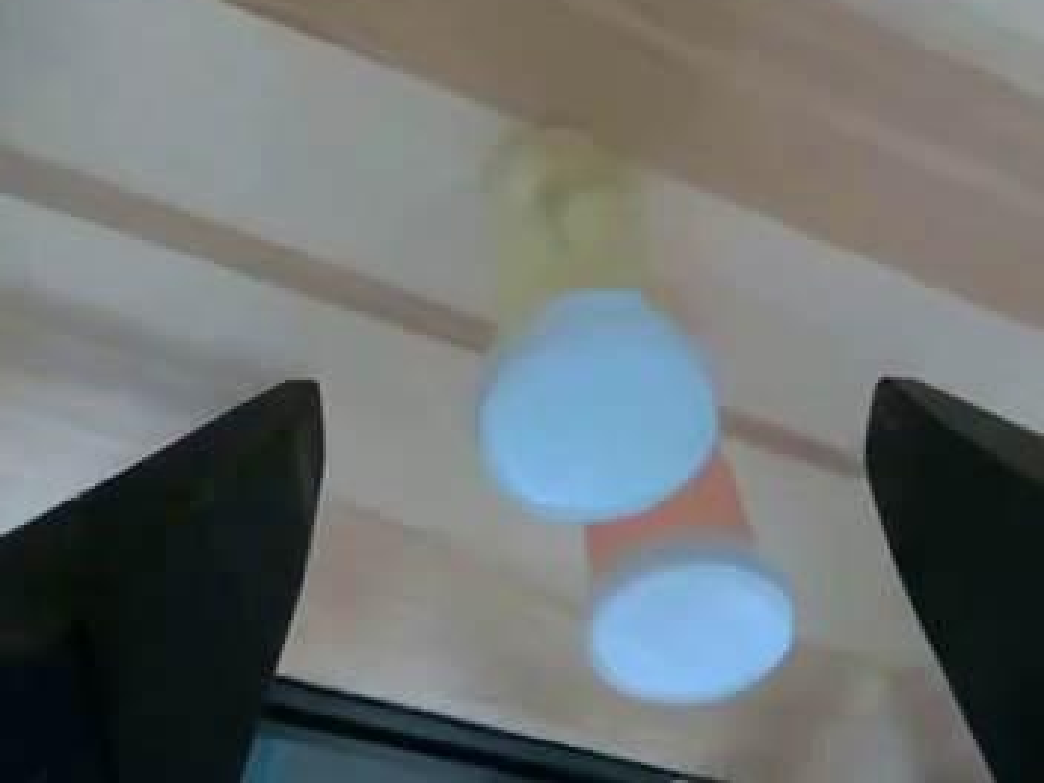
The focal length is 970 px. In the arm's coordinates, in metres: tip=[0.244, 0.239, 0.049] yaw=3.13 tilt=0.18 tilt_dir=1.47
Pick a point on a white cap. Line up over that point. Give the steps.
White cap: pixel (600, 390)
Going straight down, the gripper lands at: (598, 419)
Gap right in the image ≈ 0.000 m
Gap up in the image ≈ 0.005 m
Image right, in the arm's axes = (cos(yaw), sin(yaw)) = (cos(3.13), sin(3.13)) = (-1.000, 0.012)
Image up, in the arm's axes = (-sin(yaw), cos(yaw)) = (-0.012, -1.000)
Move = gap right × image right + gap up × image up = 0.000 × (-1.000, 0.012) + 0.005 × (-0.012, -1.000) = (0.000, -0.005) m
New position = tip + move = (0.244, 0.239) + (0.000, -0.005) = (0.244, 0.234) m
Length of the move = √(0.000² + (-0.005)²) = 0.005 m
Already lined up (within 0.02 m)? 0.005 < 0.02, so yes
